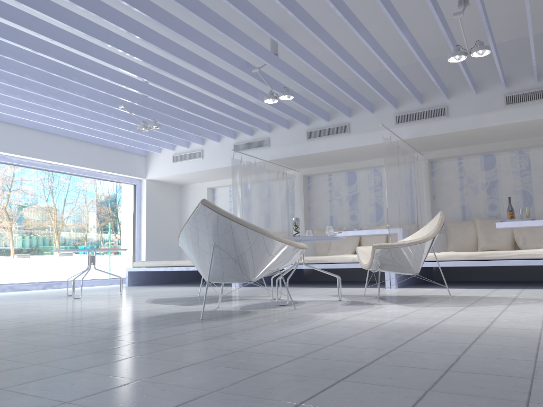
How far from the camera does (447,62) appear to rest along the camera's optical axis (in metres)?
6.37

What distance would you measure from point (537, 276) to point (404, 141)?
260 cm

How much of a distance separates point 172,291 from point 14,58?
3.20 meters

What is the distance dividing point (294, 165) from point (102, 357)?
259 inches

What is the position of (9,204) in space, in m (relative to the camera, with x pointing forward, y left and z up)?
(8.58, 4.79, -0.02)

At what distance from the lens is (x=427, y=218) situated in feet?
23.9

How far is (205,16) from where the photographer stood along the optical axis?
413 cm

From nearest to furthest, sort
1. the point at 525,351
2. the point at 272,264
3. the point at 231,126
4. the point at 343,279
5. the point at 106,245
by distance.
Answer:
the point at 525,351, the point at 272,264, the point at 231,126, the point at 343,279, the point at 106,245

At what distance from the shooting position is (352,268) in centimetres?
785

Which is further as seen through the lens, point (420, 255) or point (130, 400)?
point (420, 255)

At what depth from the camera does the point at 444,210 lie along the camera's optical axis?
737 centimetres

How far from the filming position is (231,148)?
8.13 meters

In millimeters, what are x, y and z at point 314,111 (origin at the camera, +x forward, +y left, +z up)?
(6796, -625, 1330)

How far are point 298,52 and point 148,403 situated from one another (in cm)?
428

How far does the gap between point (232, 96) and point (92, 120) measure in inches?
85.8

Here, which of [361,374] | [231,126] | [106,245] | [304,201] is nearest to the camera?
[361,374]

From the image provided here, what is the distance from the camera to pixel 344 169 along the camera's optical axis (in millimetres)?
8086

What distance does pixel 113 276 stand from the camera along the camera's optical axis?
10.5 metres

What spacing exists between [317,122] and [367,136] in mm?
857

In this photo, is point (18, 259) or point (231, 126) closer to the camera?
point (231, 126)

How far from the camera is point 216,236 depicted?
10.0 ft

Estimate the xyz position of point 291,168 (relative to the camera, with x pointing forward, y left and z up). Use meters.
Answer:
(8.33, -0.35, 0.62)
